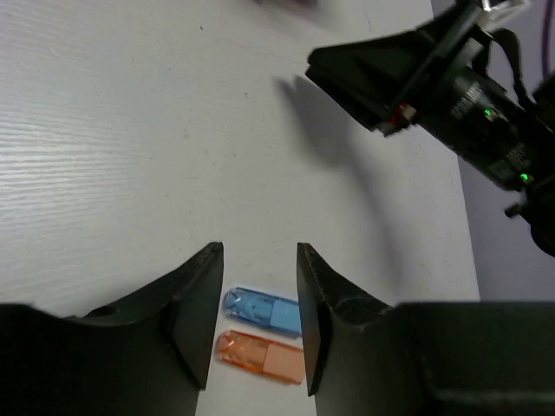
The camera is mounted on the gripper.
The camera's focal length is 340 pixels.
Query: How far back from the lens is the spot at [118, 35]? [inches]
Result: I'd estimate 8.0 inches.
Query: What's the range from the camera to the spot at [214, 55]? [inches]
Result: Roughly 10.0 inches.
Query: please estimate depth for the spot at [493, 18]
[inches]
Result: It's about 10.6 inches away.
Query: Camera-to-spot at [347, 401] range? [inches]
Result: About 2.4 inches from the camera.
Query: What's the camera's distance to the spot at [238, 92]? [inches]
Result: The depth is 10.6 inches.
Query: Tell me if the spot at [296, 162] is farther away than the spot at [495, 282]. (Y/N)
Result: N.
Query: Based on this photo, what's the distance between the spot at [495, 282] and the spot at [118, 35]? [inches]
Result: Around 28.9 inches, point to point.
